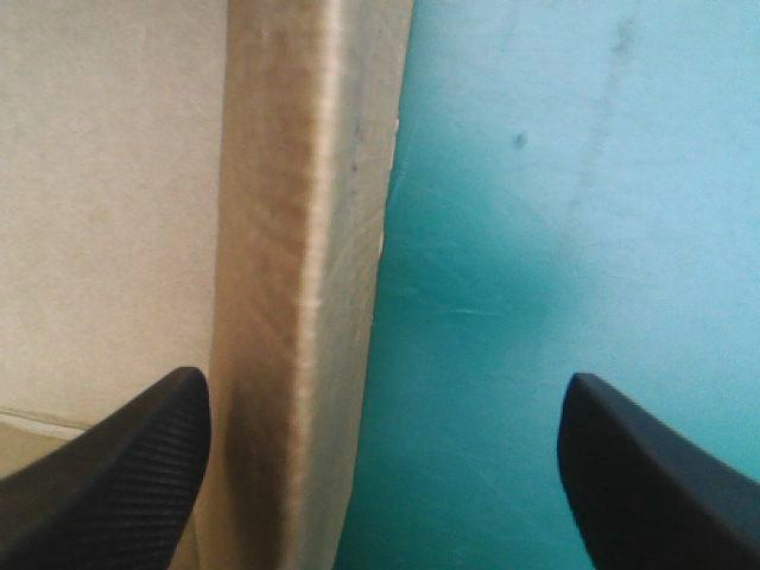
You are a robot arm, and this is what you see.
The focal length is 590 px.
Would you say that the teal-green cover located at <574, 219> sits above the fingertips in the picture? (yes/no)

Yes.

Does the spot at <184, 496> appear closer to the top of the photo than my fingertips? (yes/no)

No.

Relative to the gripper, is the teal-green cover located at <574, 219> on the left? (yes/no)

No.

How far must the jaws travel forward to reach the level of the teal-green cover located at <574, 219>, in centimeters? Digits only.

6.4

